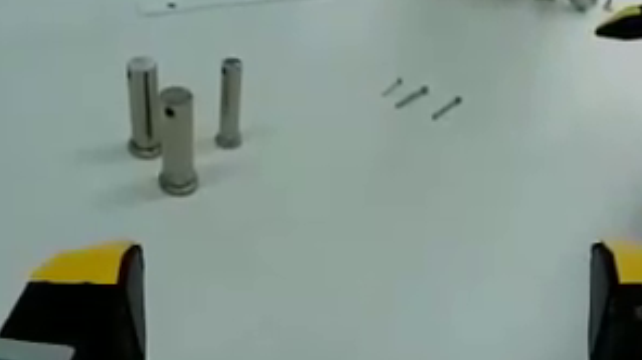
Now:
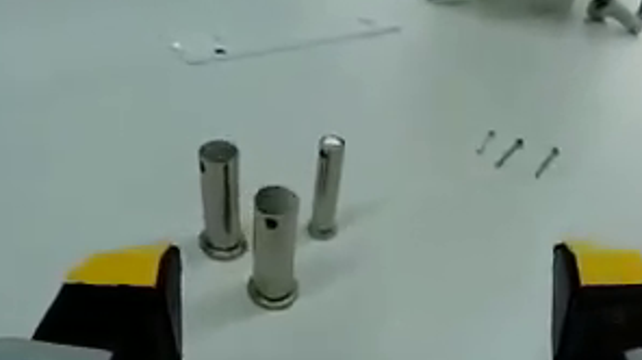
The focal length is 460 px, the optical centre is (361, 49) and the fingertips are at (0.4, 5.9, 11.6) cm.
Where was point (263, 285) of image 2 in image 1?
[169, 176]
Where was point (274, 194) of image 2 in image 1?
[174, 91]
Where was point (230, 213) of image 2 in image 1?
[151, 119]
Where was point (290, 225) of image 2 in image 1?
[186, 117]
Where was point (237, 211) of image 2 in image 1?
[156, 117]
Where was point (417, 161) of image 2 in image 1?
[325, 97]
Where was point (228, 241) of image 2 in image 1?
[149, 143]
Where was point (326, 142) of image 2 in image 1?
[228, 62]
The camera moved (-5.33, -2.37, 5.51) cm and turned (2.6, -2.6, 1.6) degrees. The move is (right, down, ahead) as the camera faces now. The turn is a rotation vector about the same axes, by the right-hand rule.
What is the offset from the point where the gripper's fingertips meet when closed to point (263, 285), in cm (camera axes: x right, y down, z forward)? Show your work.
Same point in image 1: (169, 176)
Lens distortion: too large to triangulate
Depth by eye ≈ 19.1 cm
Right of the camera ≈ -4.6 cm
Down from the camera ≈ 11.0 cm
From the fingertips = (right, down, depth) - fingertips = (-4.6, 11.0, 19.1) - (0.4, 5.9, 11.6) = (-5.0, 5.1, 7.5) cm
Would the fingertips close on that exact spot? no
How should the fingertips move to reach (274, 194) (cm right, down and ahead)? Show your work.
Same point in image 1: (174, 91)
Lens distortion: small
Without the rotation = (174, 91) rotated by (-2.6, 2.6, -1.6) degrees = (198, 116)
Parallax in y = 116 - 194 = -78 px
Pixels from centre = 116 - 49 = 67 px
Depth = (focal length * move down - pixels from centre * move ahead) / parallax = (460 * (-2.37) - 67 * 5.51) / (-78) = (-1090.2 - 369.17) / (-78) = -1459.37 / (-78) = 18.7 cm
Right of the camera ≈ -3.7 cm
Down from the camera ≈ 6.2 cm
From the fingertips = (right, down, depth) - fingertips = (-3.7, 6.2, 18.7) - (0.4, 5.9, 11.6) = (-4.1, 0.3, 7.1) cm
Would the fingertips close on that exact spot? no
